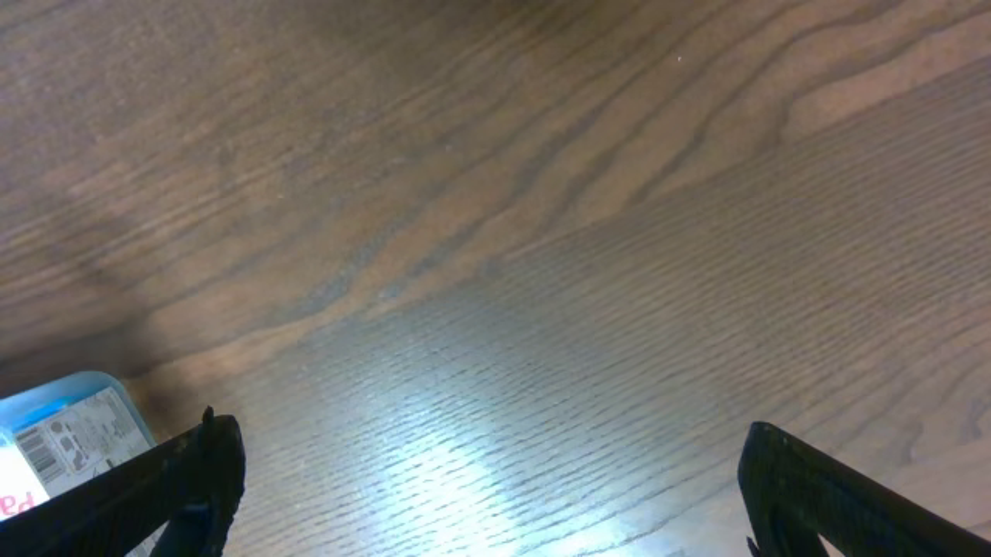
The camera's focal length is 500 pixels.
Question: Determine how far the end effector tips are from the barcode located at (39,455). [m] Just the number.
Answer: 0.221

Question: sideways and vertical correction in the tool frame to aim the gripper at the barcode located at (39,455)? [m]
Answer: left by 0.188, down by 0.082

